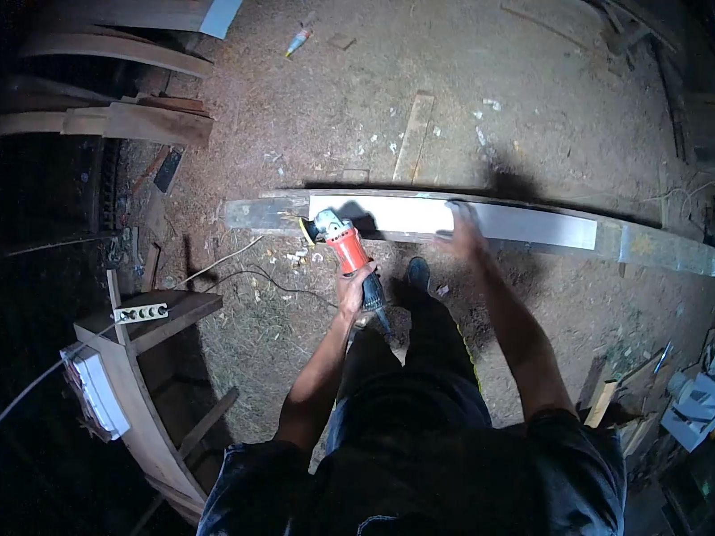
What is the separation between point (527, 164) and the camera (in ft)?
3.373

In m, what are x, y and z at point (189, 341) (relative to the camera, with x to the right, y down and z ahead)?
(-1.048, 0.446, 1.436)

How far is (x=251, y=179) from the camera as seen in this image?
129.1 cm

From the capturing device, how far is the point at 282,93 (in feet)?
3.832

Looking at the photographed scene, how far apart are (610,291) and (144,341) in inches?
91.19

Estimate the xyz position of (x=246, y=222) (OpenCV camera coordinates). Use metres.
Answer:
(-0.354, -0.142, 0.816)

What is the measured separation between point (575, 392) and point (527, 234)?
1.403 meters

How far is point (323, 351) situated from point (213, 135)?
138.7 cm

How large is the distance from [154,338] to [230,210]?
2.211ft

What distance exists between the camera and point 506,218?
2.248 ft

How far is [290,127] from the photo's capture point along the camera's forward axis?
3.953ft

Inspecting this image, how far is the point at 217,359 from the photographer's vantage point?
58.32 inches

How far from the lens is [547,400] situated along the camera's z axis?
0.245 metres

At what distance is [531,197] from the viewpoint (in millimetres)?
1051

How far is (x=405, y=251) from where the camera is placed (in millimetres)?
1258

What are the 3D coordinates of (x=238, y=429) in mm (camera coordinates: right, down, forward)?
(-855, 1112, 1548)

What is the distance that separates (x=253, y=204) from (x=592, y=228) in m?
1.072

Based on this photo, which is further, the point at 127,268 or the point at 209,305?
the point at 127,268

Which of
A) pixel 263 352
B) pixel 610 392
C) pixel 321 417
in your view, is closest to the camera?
pixel 321 417

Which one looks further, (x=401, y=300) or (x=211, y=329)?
(x=211, y=329)

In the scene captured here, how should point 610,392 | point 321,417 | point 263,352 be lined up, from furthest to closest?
point 263,352
point 610,392
point 321,417

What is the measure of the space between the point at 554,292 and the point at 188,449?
1987 mm
